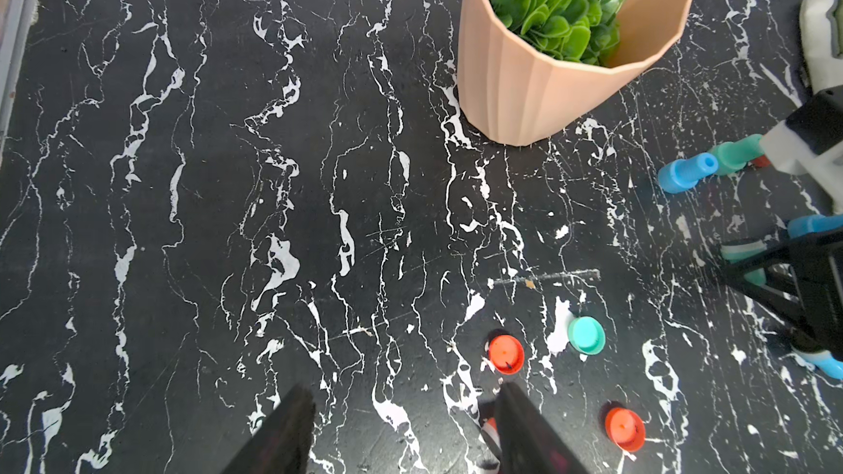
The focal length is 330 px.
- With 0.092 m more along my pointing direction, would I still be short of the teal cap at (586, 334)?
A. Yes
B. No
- A. Yes
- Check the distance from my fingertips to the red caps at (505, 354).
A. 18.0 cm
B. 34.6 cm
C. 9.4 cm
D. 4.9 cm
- A. 18.0 cm
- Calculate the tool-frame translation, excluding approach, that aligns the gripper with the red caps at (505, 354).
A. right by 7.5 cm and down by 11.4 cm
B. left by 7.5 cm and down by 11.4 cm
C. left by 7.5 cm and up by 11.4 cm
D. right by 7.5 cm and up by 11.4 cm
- A. right by 7.5 cm and down by 11.4 cm
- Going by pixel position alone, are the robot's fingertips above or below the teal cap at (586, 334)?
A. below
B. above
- A. below
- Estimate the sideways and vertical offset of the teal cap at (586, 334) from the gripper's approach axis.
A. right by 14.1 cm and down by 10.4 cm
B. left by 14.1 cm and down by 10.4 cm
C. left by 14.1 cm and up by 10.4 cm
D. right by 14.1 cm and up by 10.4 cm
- A. right by 14.1 cm and down by 10.4 cm
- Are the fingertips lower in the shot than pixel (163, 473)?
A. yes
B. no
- B. no
